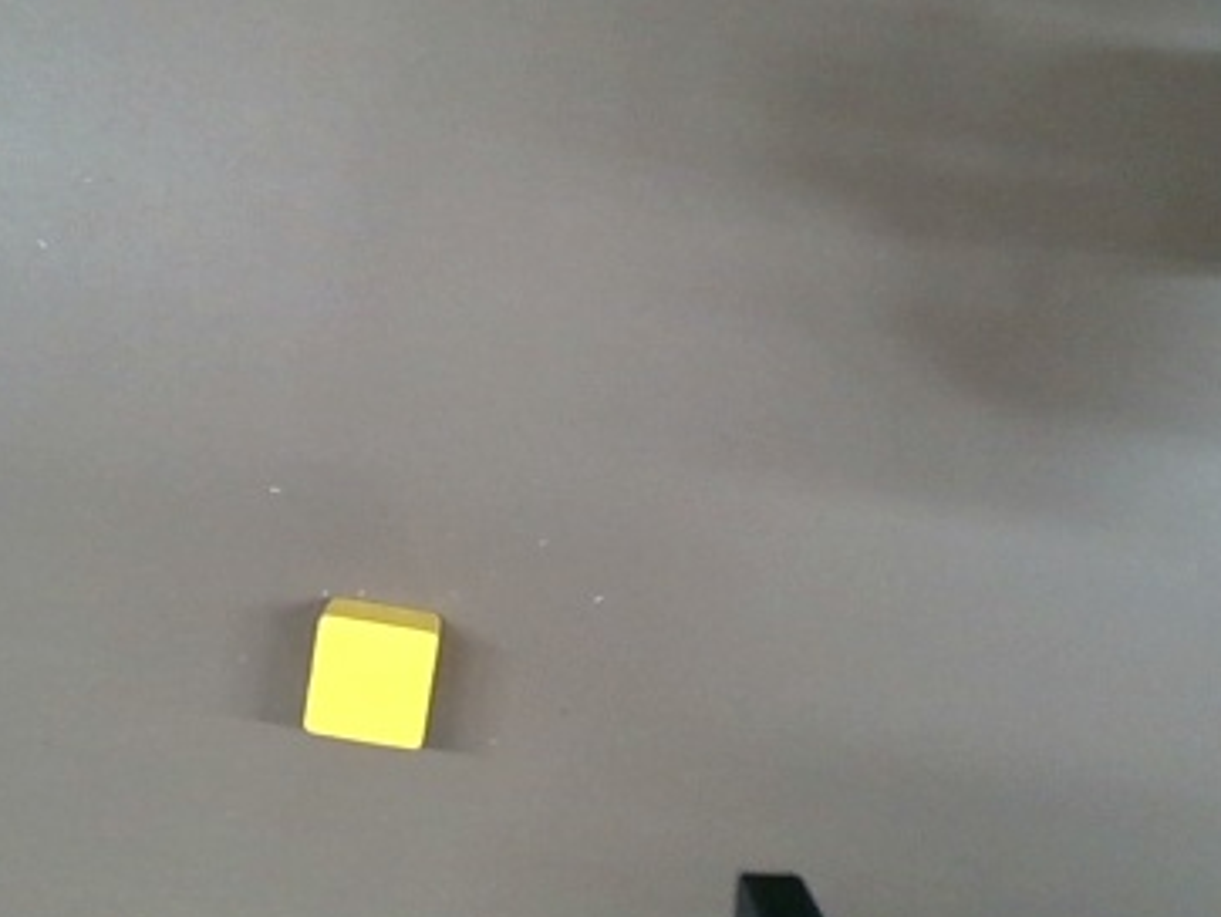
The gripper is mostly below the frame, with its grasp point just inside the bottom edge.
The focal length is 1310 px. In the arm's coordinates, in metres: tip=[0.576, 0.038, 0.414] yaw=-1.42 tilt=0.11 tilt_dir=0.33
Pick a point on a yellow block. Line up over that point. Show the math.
Yellow block: at (369, 686)
Spot straight below the gripper: (436, 560)
Offset right in the image ≈ -0.027 m
Offset up in the image ≈ -0.046 m
Image right, in the arm's axes = (cos(yaw), sin(yaw)) = (cos(-1.42), sin(-1.42)) = (0.150, -0.989)
Image up, in the arm's axes = (-sin(yaw), cos(yaw)) = (0.989, 0.150)
Move = offset right × image right + offset up × image up = -0.027 × (0.150, -0.989) + (-0.046) × (0.989, 0.150) = (-0.050, 0.020) m
Goal = tip + move = (0.576, 0.038) + (-0.050, 0.020) = (0.526, 0.058) m
Distance to move = √((-0.050)² + 0.020²) = 0.054 m
Already lined up (within 0.02 m)? 0.054 ≥ 0.02, so no
